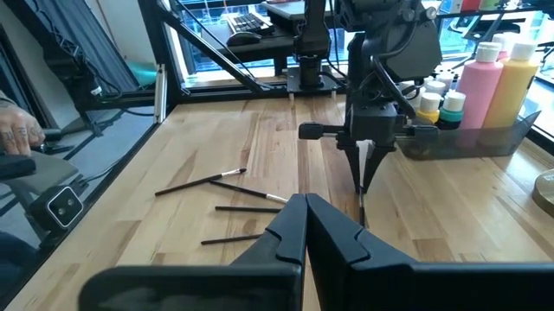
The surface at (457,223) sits 347 mm from the camera.
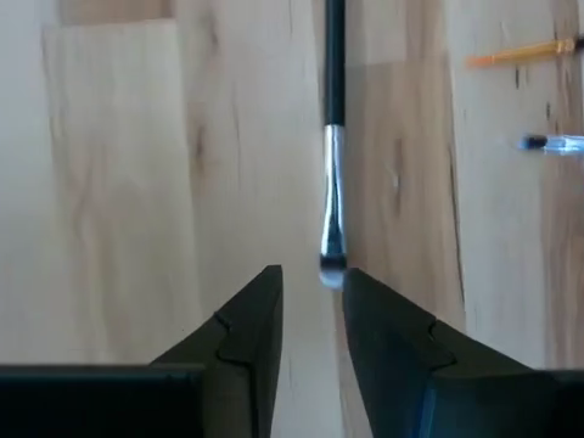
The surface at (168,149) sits 124 mm from the camera.
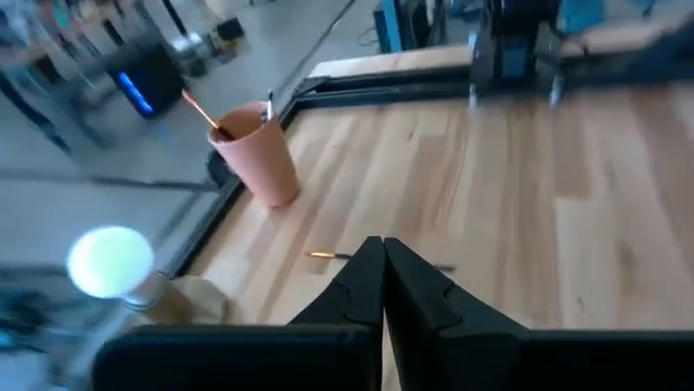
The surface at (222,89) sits 3234 mm from the camera.
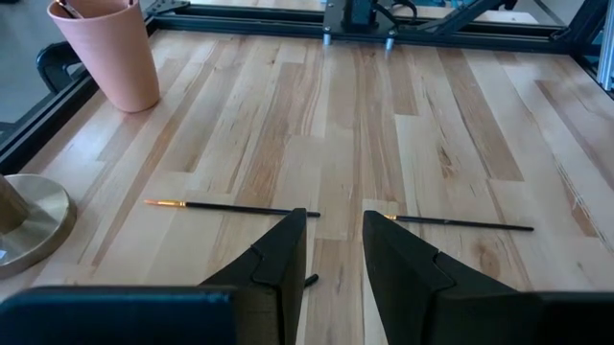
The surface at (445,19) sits 519 mm from the camera.
